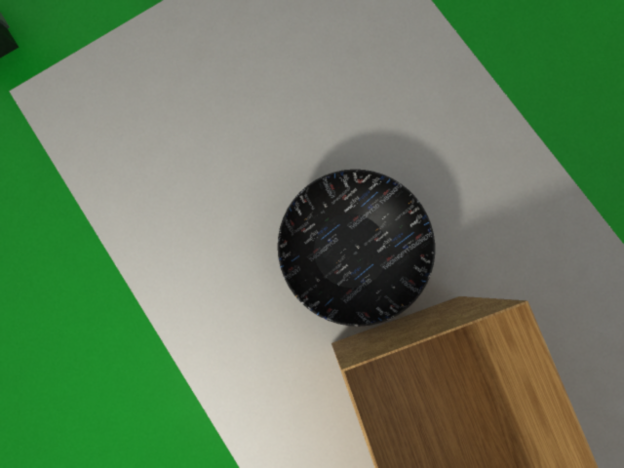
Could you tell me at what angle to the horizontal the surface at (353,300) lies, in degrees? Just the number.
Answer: 39
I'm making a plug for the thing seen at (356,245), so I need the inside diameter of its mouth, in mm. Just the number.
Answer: 217
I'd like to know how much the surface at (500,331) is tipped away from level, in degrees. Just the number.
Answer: 90
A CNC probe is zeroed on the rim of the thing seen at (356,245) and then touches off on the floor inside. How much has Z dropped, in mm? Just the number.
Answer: 70
